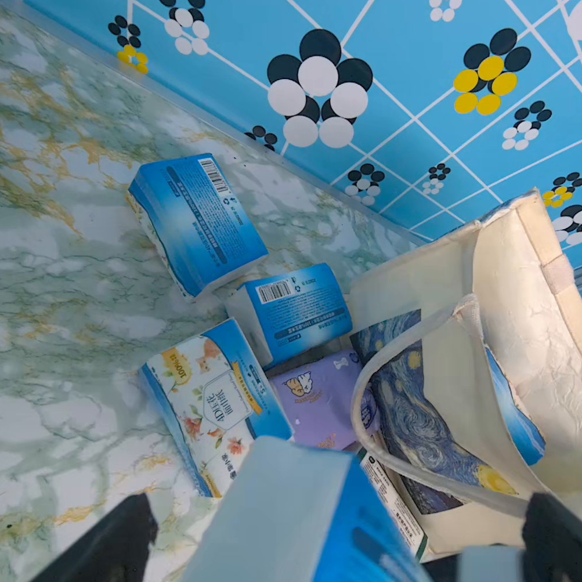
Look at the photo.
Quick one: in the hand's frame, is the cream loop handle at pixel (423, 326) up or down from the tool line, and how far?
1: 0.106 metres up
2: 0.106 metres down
2: 0.106 metres down
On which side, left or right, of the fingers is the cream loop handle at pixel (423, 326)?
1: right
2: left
1: right
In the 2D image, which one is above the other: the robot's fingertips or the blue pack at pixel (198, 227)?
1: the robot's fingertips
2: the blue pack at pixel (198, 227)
2: the blue pack at pixel (198, 227)
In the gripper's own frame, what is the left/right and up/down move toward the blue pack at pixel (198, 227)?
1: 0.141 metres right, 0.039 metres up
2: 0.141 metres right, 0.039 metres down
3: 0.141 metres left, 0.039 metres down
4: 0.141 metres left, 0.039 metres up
3: 0.141 metres left, 0.039 metres down
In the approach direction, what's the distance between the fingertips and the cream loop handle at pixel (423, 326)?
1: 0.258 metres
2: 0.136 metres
1: 0.258 metres
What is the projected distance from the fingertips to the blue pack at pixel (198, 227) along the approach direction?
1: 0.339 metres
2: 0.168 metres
1: 0.339 metres
